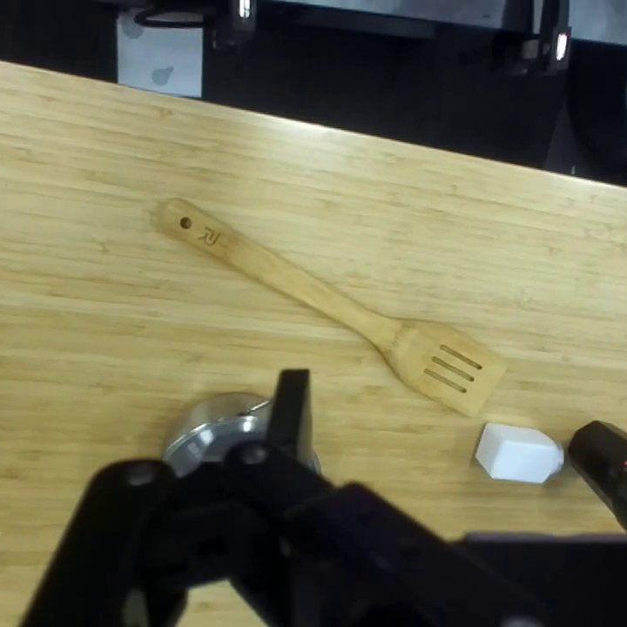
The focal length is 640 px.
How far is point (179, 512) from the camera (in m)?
0.11
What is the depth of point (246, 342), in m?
0.47
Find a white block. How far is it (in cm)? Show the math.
Position in the image: (518, 454)
Endpoints: (477, 448), (562, 461)
Size in pixels = √((562 - 477)² + (461 - 448)²) = 86 px
True size ≈ 7.4 cm
Depth = focal length · true size / size in pixels = 640 · 7.4 / 86 = 55.1 cm
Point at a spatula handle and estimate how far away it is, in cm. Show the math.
Position in the image: (185, 223)
Endpoints: (159, 208), (393, 336)
Size in pixels = √((393 - 159)² + (336 - 208)²) = 267 px
True size ≈ 19.4 cm
Depth = focal length · true size / size in pixels = 640 · 19.4 / 267 = 46.5 cm
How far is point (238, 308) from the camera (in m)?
0.46
